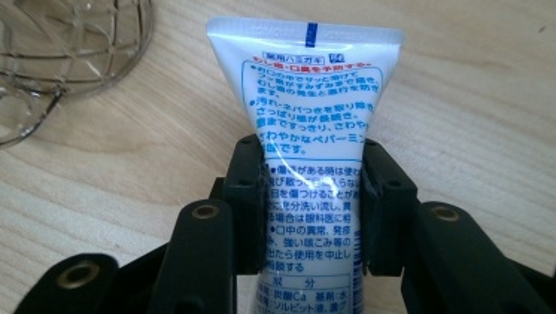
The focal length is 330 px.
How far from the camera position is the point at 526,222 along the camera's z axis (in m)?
0.12

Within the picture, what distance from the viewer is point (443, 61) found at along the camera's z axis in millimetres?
133

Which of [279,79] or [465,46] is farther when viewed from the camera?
[465,46]

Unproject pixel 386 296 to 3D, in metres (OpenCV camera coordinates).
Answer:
(0.039, 0.051, 0.118)

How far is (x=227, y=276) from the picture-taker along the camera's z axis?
0.05 metres

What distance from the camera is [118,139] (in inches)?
5.25

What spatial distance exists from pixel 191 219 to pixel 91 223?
82 millimetres

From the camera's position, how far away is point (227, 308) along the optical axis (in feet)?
0.16

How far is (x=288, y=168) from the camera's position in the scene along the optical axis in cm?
8.1

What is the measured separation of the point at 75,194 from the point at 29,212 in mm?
20

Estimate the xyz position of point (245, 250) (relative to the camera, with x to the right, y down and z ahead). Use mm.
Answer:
(-8, 22, 77)

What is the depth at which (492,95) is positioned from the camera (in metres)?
0.13

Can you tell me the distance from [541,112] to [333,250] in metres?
0.11

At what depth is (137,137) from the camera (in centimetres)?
13.3

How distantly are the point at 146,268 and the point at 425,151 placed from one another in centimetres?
10.7

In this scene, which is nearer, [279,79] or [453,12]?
[279,79]

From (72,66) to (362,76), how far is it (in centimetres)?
11.2

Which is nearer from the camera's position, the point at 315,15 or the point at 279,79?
the point at 279,79

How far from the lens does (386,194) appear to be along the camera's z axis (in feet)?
0.24

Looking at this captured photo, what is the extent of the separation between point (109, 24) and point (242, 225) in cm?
10.9

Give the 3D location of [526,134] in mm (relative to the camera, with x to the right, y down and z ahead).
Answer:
(98, -9, 126)
